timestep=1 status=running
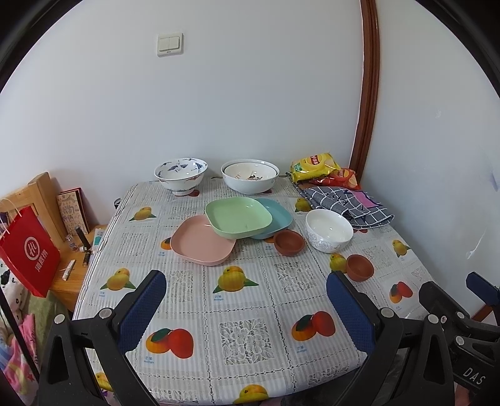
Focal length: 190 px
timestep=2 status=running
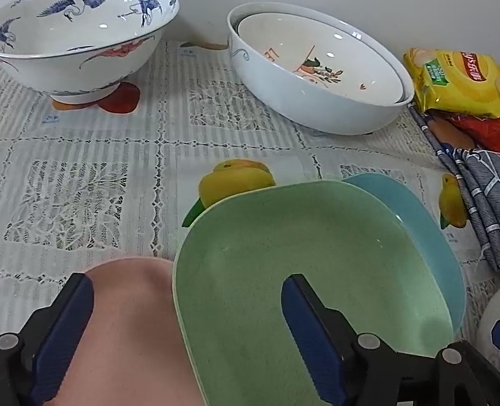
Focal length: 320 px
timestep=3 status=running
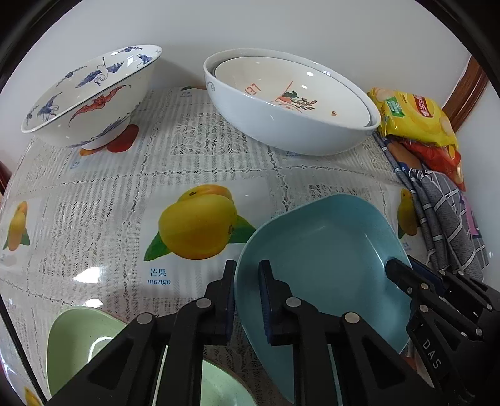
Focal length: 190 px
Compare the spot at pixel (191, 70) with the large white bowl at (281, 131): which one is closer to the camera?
large white bowl at (281, 131)
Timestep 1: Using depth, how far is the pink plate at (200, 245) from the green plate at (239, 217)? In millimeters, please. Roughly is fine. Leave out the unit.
116
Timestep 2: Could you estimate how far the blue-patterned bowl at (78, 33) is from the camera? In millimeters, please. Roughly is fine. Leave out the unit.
261
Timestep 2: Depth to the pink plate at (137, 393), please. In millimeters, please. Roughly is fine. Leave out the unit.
133
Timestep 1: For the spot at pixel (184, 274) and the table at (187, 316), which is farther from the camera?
spot at pixel (184, 274)
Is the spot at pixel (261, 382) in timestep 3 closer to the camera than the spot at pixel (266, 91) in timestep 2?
yes
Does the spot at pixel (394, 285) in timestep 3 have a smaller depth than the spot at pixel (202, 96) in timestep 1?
yes
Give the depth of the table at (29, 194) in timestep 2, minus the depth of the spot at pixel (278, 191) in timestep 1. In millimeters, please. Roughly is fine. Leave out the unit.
-475
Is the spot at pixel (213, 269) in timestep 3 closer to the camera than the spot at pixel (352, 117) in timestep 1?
yes
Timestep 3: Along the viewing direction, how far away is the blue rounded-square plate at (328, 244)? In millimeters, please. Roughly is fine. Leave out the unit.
142
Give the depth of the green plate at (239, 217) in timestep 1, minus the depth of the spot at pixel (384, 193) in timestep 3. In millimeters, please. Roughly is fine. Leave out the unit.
285
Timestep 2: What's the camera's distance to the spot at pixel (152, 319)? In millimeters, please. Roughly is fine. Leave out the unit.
152
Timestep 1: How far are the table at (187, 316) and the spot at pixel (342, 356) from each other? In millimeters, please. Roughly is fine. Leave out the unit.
276
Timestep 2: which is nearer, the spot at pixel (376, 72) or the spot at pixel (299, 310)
spot at pixel (299, 310)
